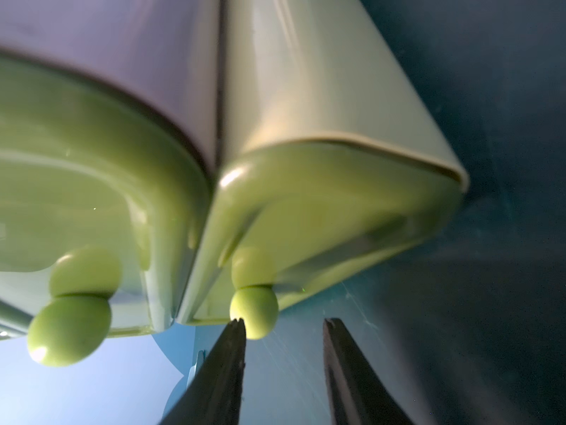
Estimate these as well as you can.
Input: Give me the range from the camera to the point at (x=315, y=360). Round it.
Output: The depth is 13 cm.
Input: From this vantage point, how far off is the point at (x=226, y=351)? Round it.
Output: The point at (x=226, y=351) sits about 8 cm away.
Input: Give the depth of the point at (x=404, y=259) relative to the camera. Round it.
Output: 9 cm or so.
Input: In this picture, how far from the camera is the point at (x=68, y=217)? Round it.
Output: Roughly 5 cm from the viewpoint.
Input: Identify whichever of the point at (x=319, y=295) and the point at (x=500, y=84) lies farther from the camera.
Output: I'd go with the point at (x=319, y=295).
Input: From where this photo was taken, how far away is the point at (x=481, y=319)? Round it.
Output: Close to 7 cm.
